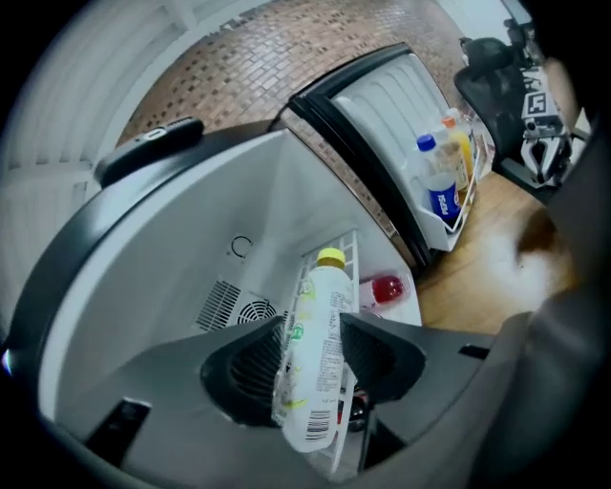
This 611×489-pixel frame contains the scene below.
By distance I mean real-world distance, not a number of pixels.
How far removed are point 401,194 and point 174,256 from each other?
30.7 cm

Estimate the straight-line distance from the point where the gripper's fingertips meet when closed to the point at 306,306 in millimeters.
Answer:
40

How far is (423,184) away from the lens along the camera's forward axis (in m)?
0.225

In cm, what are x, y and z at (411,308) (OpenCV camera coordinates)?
(24.2, 15.2, 27.5)

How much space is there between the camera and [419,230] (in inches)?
9.75

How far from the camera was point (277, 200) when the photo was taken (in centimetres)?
25.1

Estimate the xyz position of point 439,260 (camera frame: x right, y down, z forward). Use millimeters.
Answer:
(374, 50, 323)

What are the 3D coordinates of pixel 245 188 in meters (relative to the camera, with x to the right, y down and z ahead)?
(-0.086, -0.076, 0.186)

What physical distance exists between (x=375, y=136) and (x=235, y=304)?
35.8cm

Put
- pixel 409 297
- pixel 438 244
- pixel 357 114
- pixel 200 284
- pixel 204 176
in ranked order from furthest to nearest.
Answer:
1. pixel 409 297
2. pixel 438 244
3. pixel 200 284
4. pixel 357 114
5. pixel 204 176

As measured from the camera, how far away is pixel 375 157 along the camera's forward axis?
0.181m

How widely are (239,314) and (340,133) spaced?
12.95 inches

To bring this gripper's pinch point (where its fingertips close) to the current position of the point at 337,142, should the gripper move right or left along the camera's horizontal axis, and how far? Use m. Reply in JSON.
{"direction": "right", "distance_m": 0.033}

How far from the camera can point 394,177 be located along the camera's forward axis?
204 mm

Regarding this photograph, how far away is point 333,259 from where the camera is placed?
18.4 centimetres

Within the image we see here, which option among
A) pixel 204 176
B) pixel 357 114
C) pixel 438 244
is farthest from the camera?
pixel 438 244

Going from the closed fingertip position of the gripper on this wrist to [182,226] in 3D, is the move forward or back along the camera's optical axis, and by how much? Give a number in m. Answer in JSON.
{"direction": "back", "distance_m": 0.025}

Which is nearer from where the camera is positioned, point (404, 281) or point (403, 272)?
point (404, 281)

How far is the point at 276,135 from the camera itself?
0.157 metres

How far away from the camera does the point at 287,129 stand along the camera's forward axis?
17.0 cm

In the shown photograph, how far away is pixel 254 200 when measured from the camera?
25.3cm

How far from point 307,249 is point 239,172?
0.760 feet

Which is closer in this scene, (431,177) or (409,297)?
(431,177)

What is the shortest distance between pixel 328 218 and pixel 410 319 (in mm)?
290

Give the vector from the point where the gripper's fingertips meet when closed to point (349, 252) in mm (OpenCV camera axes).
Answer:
(63, -37, 126)

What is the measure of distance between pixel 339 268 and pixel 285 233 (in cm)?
16.6

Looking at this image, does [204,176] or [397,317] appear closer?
[204,176]
